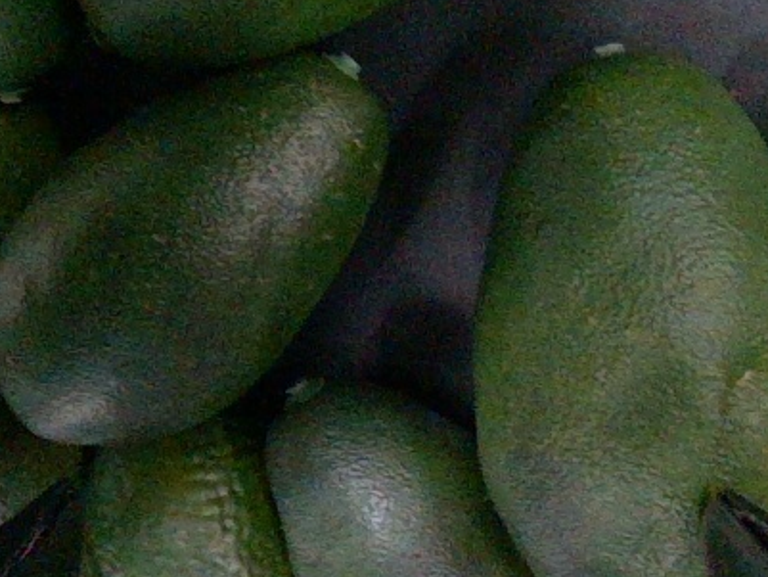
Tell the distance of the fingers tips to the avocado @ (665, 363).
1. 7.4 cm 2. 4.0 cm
2
